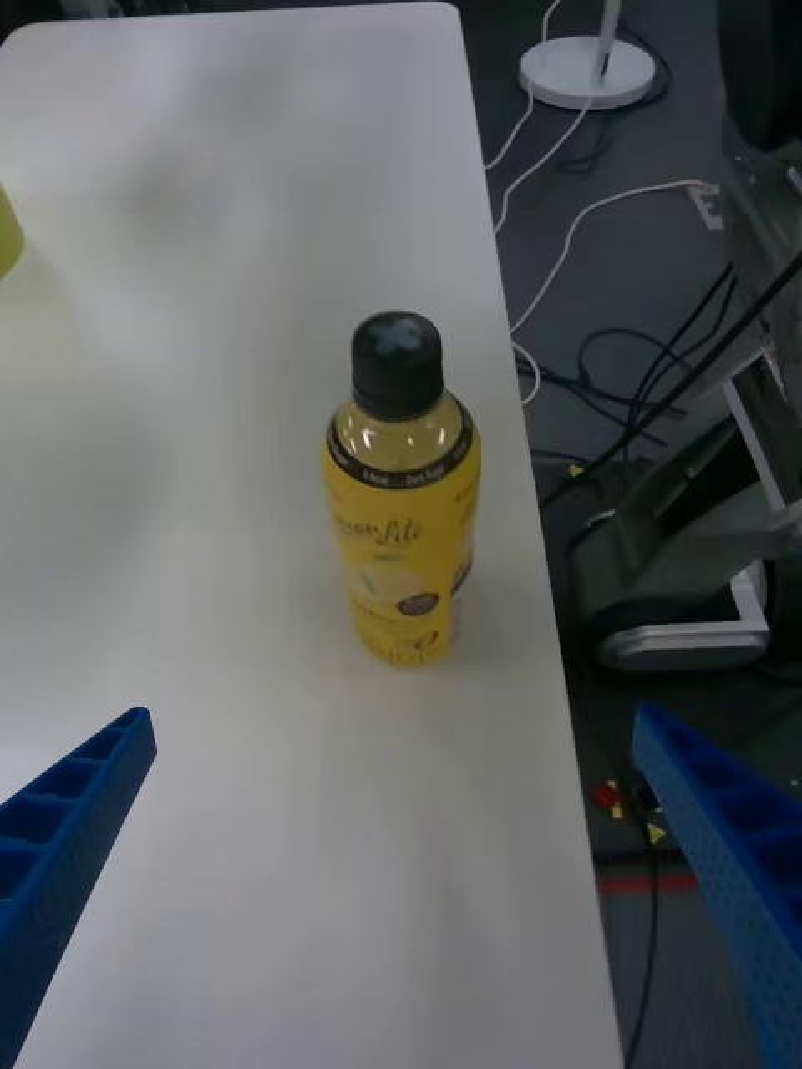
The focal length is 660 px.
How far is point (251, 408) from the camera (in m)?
0.484
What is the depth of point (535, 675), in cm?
36.4
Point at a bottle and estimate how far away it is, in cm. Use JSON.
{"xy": [401, 473], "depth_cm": 23.2}
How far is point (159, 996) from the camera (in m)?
0.289
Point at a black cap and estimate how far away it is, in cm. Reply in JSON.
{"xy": [391, 364], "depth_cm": 20.5}
